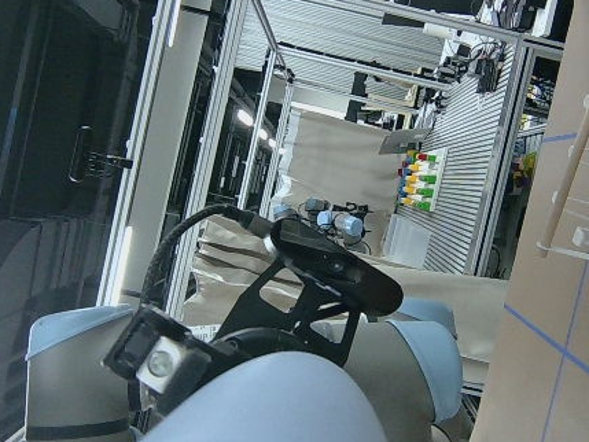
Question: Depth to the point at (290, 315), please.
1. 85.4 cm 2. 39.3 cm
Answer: 2. 39.3 cm

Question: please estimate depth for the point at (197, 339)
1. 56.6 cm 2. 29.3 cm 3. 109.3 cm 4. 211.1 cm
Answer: 2. 29.3 cm

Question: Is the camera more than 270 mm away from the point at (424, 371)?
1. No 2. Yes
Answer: 2. Yes

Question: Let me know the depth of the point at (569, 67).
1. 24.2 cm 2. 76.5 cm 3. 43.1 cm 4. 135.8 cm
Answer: 4. 135.8 cm

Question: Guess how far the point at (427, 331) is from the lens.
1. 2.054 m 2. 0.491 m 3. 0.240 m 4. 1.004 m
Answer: 2. 0.491 m

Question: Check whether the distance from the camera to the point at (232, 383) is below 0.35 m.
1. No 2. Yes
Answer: 2. Yes

